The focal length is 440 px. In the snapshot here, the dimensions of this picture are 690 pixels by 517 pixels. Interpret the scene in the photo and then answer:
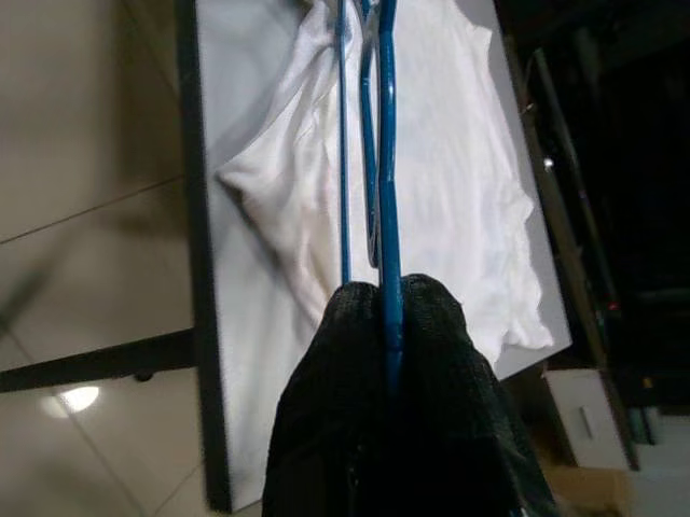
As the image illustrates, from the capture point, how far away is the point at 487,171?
1.735ft

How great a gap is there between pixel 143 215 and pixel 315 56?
2.599ft

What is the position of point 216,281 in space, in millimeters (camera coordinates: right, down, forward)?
(-55, 12, 187)

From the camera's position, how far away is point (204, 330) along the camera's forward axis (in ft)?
0.640

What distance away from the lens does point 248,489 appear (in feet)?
0.582

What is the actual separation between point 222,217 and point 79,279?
0.767m

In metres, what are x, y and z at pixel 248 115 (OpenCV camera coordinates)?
(-0.048, -0.068, 0.218)

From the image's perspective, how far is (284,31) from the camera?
0.827 ft

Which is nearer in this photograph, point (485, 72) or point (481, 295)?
point (481, 295)

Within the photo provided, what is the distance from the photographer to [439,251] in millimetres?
364

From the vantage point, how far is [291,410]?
6.6cm

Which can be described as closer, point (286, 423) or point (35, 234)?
point (286, 423)

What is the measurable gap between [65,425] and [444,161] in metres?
0.781

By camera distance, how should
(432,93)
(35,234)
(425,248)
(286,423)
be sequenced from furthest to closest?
(35,234), (432,93), (425,248), (286,423)

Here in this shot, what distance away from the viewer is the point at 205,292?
193mm

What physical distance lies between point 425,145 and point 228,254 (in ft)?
0.838

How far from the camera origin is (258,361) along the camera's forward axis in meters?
0.191

